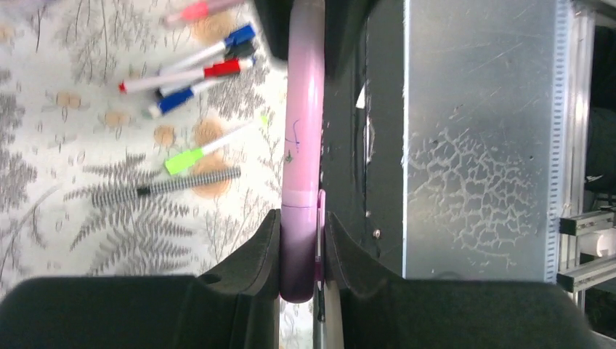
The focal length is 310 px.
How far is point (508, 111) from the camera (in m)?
0.50
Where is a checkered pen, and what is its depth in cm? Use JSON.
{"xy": [116, 196], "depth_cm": 27.0}
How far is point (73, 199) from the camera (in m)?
0.26
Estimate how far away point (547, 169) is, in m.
0.55
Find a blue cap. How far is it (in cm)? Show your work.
Pixel: (242, 35)
Edges: (225, 44), (252, 30)
Apparent size = √((252 − 225)² + (44 − 30)²) = 30 px
Physical size ≈ 3.0 cm
Distance from the camera = focal length × physical size ÷ apparent size = 310 × 3.0 ÷ 30 = 31.0 cm
